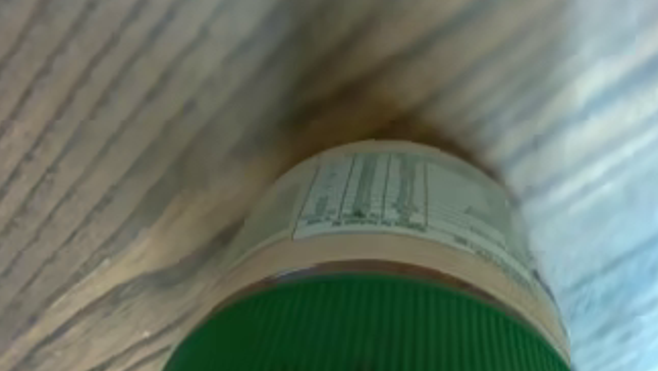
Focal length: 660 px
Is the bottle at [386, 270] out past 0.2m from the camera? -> no
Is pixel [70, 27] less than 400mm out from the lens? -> yes
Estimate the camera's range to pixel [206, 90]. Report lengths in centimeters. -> Close to 14.5cm.
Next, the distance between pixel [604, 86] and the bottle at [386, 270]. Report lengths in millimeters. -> About 75mm apart.
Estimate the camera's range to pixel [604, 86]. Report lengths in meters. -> Estimated at 0.133m.
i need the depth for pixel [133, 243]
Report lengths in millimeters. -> 161mm or so.
